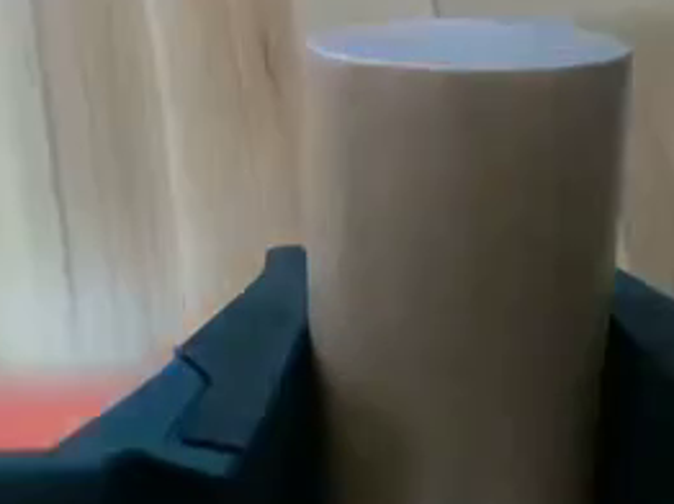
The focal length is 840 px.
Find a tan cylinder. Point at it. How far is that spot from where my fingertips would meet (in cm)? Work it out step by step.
Where the fingertips would meet: pixel (432, 292), depth ≈ 11.0 cm
Tan cylinder: pixel (464, 109), depth ≈ 6.6 cm
Forward = object depth - fingertip depth = 6.6 - 11.0 = -4.4 cm
Right of the fingertips ≈ -0.1 cm
Down from the fingertips ≈ -2.2 cm
Distance = sqrt(forward^2 + right^2 + down^2) = sqrt((-4.4)^2 + (-0.1)^2 + (-2.2)^2) = 4.9 cm
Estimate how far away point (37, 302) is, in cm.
23.4
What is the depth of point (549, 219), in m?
0.07
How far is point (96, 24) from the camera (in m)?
0.25
